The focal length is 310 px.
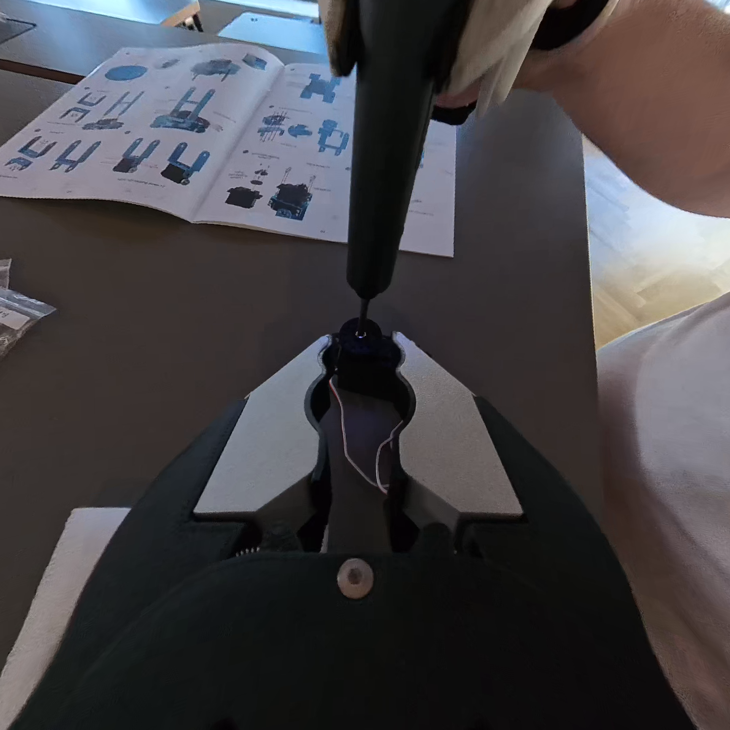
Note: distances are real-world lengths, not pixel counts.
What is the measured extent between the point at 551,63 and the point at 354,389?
0.202 metres

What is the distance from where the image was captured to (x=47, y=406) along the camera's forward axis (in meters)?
0.174

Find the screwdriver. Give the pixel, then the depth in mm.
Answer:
[379, 178], 75 mm

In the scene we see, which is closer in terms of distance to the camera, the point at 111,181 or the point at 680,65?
the point at 680,65

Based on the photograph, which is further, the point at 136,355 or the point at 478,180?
the point at 478,180

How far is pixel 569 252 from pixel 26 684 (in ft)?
1.253

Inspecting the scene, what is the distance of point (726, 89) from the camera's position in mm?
160

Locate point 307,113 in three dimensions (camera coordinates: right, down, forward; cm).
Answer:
(-6.0, -26.3, 32.1)

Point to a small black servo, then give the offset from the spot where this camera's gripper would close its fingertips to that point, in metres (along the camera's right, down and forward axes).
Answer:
(365, 375), offset (0.001, 0.020, 0.013)

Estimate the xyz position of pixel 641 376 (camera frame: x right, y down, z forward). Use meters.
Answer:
(0.164, 0.007, 0.181)

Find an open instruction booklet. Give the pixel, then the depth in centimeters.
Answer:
(197, 138), 28.0 centimeters

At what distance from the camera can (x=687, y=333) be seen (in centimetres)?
17.3

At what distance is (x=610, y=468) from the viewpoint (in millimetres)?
175

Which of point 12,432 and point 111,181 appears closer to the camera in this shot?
point 12,432

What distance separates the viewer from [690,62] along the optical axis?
0.155 metres

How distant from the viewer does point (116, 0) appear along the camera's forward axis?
143.1cm

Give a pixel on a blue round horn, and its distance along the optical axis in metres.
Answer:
[359, 335], 0.148 metres

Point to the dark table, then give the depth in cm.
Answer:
(158, 335), 19.7 cm

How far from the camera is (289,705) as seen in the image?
0.038 metres

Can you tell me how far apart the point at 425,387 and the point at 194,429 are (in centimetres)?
13.9

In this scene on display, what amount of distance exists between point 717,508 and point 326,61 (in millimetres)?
544

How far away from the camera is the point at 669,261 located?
173.8 cm
